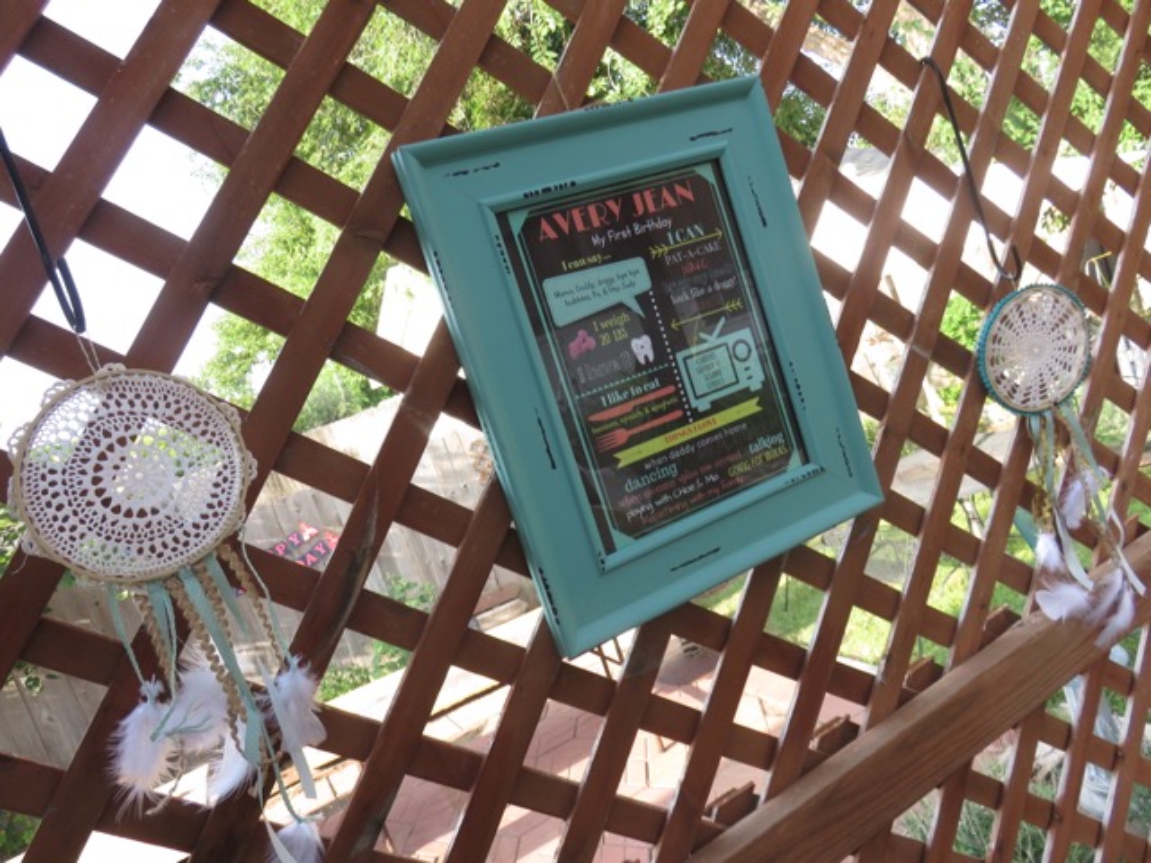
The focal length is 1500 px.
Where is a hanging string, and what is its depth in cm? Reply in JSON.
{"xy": [972, 180], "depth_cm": 148.1}
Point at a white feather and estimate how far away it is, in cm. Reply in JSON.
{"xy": [142, 750], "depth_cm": 103.5}
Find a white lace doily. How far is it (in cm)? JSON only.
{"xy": [130, 475], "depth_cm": 101.7}
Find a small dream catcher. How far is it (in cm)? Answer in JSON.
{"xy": [1063, 452], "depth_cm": 158.0}
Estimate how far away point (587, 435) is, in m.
1.20
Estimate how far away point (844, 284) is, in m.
1.41
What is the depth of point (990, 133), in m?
1.51
